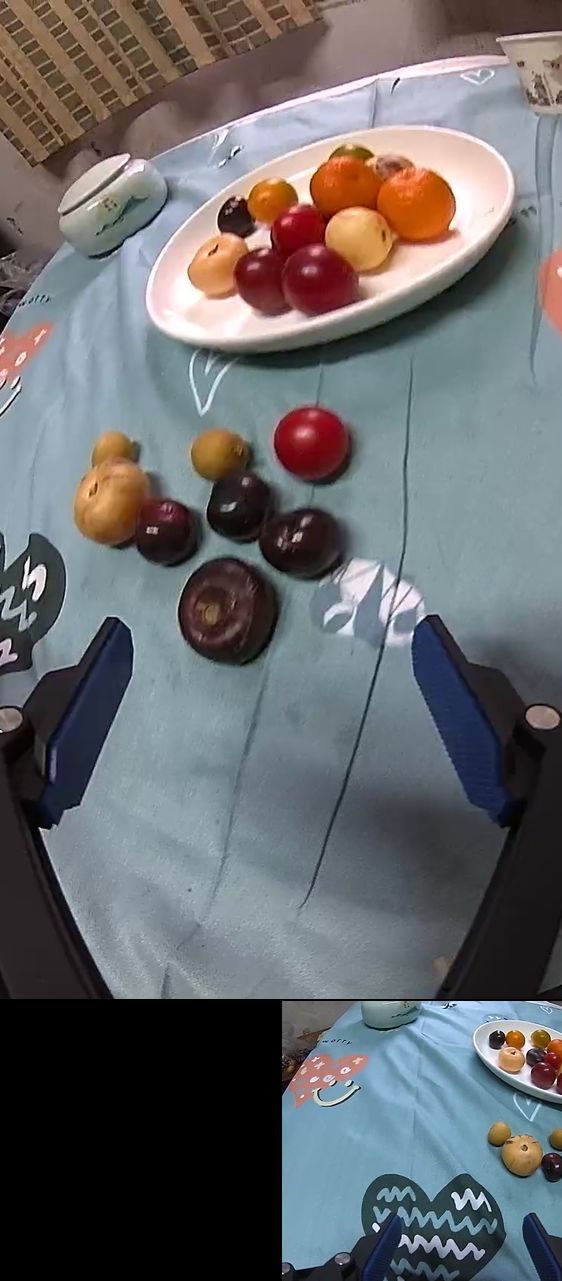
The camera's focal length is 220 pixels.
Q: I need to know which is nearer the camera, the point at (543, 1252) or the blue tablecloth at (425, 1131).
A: Should be the point at (543, 1252).
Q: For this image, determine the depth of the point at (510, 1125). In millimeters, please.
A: I'd say 252 mm.
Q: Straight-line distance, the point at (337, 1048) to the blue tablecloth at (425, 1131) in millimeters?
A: My estimate is 276 mm.
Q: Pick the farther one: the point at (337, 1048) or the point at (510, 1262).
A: The point at (337, 1048) is further.
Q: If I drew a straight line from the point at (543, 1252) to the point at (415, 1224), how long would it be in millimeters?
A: Roughly 136 mm.
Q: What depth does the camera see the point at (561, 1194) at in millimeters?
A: Somewhere near 199 mm.
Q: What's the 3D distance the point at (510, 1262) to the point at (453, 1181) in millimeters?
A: It's about 98 mm.
